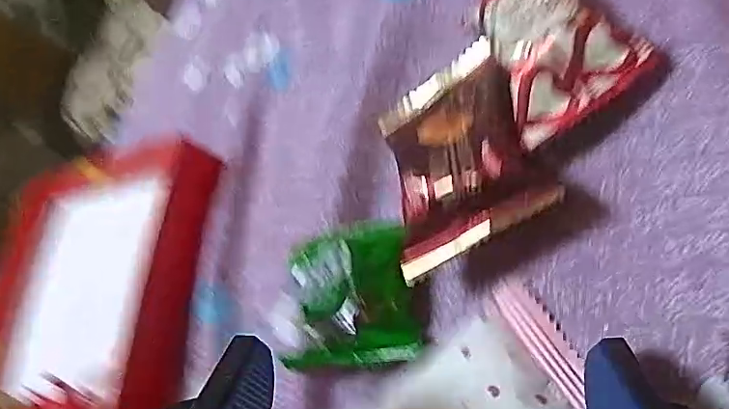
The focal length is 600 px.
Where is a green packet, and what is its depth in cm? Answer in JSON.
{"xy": [350, 310], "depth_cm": 15.8}
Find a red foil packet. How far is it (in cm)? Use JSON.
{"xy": [571, 61], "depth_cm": 14.7}
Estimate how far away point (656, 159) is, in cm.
13.8
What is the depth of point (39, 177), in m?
2.64
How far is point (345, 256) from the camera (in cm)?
16.2
